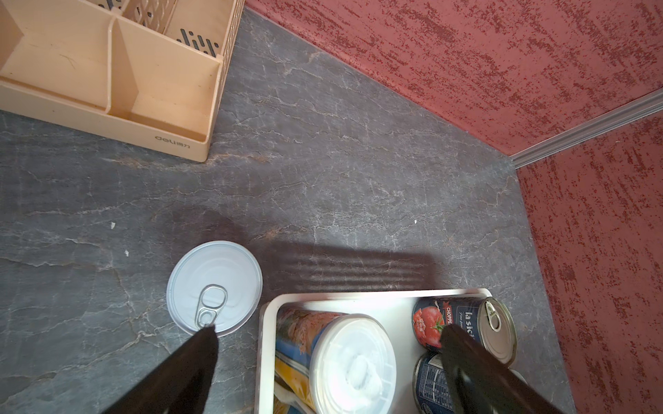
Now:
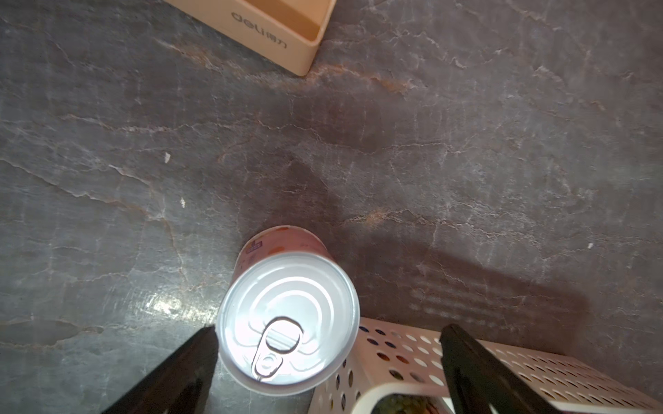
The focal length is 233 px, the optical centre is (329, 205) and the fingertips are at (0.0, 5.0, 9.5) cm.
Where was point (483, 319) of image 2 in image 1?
[368, 285]
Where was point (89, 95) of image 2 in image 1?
[51, 197]
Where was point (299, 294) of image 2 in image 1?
[219, 268]
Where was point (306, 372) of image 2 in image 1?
[235, 319]
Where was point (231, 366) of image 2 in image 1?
[181, 323]
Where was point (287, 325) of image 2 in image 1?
[215, 289]
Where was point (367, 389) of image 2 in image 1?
[271, 305]
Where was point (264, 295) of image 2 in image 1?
[196, 273]
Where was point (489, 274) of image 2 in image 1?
[360, 253]
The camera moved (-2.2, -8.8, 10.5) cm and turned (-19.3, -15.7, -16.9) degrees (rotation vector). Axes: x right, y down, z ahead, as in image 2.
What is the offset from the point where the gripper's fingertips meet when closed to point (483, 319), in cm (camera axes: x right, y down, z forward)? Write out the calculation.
Match in image 1: (368, 285)
Lens distortion: small
Without the rotation = (368, 285) rotated by (19.3, 15.7, 16.9) degrees = (419, 224)
Disparity in y = 224 − 319 = -95 px
Pixels from centre = 224 − 205 = 19 px
Depth = (focal length × move down − pixels from centre × move ahead) / disparity = (233 × (-8.8) − 19 × 10.5) / (-95) = (-2050.4 − 199.5) / (-95) = -2249.9 / (-95) = 23.7 cm
Right of the camera ≈ 15.8 cm
Down from the camera ≈ 10.9 cm
Offset = (right, down, depth) − fingertips = (15.8, 10.9, 23.7) − (0.0, 5.0, 9.5) = (15.8, 5.9, 14.2) cm
Between the fingers? no
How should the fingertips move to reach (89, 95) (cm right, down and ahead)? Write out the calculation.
Match in image 1: (51, 197)
Lens distortion: small
Without the rotation = (51, 197) rotated by (19.3, 15.7, 16.9) degrees = (171, 63)
Disparity in x = 171 − 89 = 82 px
Pixels from centre = 171 − 329 = -158 px
Depth = (focal length × move right − pixels from centre × move ahead) / disparity = (233 × (-2.2) − (-158) × 10.5) / 82 = (-512.6 − (-1659)) / 82 = 1146.4 / 82 = 14.0 cm
Right of the camera ≈ -14.4 cm
Down from the camera ≈ -6.2 cm
Offset = (right, down, depth) − fingertips = (-14.4, -6.2, 14.0) − (0.0, 5.0, 9.5) = (-14.4, -11.2, 4.5) cm
Between the fingers? no
